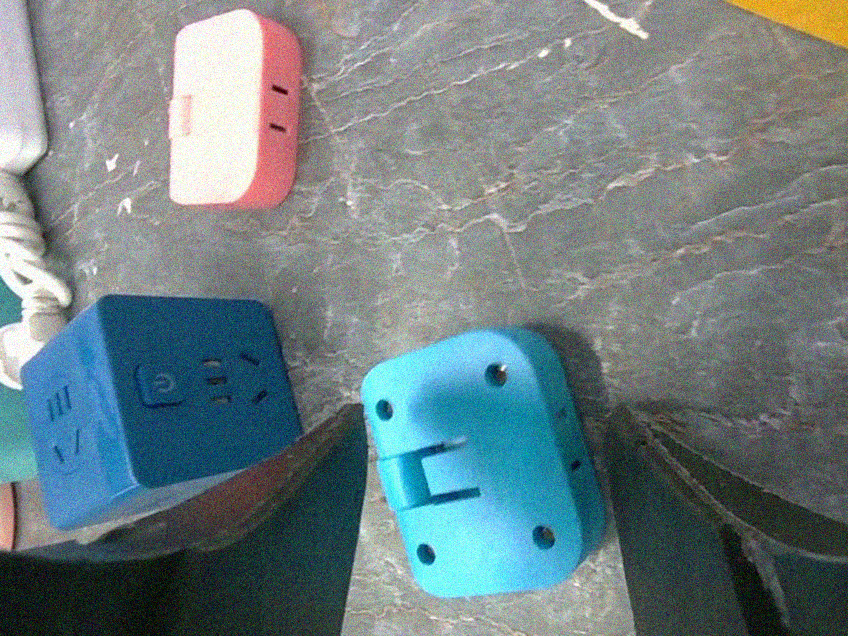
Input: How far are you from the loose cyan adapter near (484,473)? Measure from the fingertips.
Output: 0.015 m
